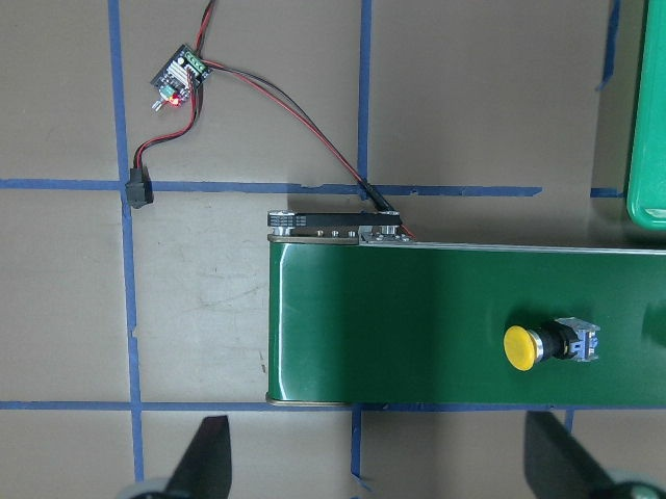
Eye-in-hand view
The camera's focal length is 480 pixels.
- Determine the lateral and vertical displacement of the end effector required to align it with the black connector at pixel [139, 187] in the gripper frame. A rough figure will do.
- 21 centimetres left / 8 centimetres up
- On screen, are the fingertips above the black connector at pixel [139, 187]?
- no
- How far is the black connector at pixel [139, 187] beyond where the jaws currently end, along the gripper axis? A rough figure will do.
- 32 centimetres
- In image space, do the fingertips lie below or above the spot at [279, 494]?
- above
